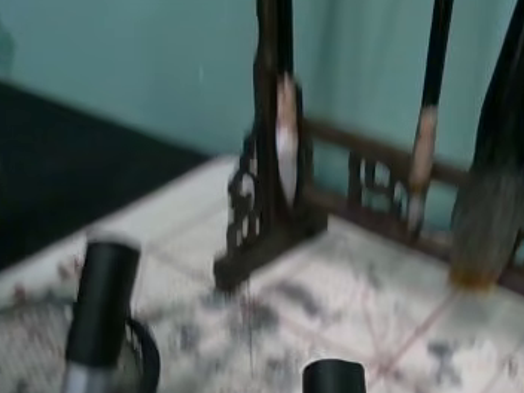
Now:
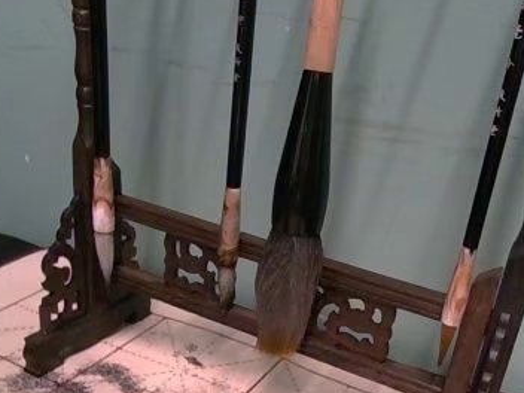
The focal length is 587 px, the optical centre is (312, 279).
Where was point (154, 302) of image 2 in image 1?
[331, 217]
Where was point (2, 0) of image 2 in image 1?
out of view
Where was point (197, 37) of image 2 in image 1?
out of view
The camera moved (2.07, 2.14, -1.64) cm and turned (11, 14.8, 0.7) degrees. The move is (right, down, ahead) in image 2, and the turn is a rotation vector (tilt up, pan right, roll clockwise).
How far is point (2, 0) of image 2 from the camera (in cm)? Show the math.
In image 1: out of view, so can't triangulate
Estimated depth ≈ 46.1 cm
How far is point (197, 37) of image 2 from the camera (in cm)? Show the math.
In image 1: out of view, so can't triangulate
Estimated depth ≈ 41.7 cm
